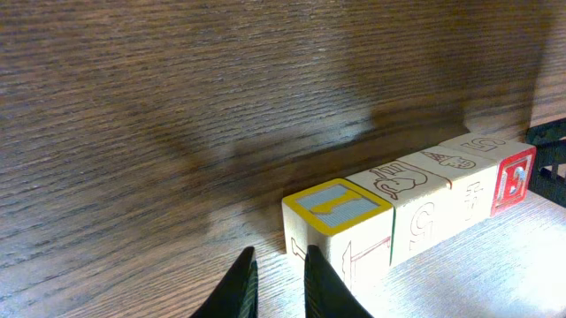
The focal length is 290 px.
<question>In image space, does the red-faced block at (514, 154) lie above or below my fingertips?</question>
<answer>above</answer>
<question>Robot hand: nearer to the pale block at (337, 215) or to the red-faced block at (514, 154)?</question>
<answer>the pale block</answer>
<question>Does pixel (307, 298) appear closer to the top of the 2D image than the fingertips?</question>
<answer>no</answer>
